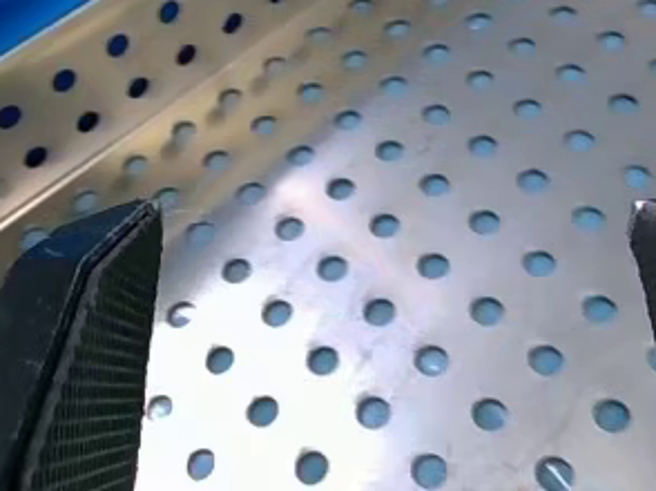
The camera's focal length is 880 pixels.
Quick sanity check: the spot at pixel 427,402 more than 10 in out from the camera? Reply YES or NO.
NO.
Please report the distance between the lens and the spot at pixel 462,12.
9 in.
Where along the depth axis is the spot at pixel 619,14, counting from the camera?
8 in.
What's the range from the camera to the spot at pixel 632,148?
8 in.
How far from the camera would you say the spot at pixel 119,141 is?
9 in.
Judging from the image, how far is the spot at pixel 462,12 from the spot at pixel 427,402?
4 in.
